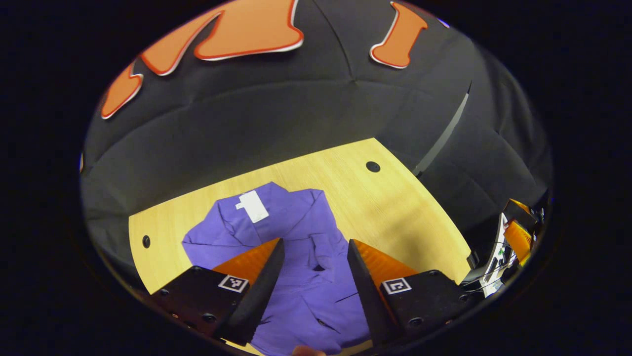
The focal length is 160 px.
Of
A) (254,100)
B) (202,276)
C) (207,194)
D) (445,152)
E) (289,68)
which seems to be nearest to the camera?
(202,276)

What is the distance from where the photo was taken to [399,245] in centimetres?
35.6

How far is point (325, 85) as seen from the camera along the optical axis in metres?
0.265

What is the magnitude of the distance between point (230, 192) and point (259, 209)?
0.122 meters

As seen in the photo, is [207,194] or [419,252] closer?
[419,252]

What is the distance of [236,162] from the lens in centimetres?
39.2

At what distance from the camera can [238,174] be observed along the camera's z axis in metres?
0.460

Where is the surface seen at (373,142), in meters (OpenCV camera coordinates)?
(0.255, -0.205, 0.640)

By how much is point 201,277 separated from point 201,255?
0.358 meters

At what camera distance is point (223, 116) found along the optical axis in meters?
0.233

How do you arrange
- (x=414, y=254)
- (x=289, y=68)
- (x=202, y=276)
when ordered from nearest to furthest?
(x=202, y=276) → (x=289, y=68) → (x=414, y=254)

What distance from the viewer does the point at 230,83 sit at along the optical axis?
17.2 cm

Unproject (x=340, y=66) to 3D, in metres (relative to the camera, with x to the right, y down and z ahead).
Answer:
(0.047, -0.249, 0.218)

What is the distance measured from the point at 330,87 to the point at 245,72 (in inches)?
6.94

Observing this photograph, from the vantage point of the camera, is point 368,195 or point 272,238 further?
point 368,195

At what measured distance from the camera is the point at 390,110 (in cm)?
43.7

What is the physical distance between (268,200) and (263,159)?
138 mm

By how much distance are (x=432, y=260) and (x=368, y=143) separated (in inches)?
22.12

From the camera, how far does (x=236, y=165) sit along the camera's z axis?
40.3cm

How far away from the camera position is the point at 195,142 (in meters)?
0.246

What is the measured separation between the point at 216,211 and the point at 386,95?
60.3 cm

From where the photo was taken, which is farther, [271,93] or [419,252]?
[419,252]

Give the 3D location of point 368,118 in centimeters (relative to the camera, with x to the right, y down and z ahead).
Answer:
(17.4, -23.9, 45.8)
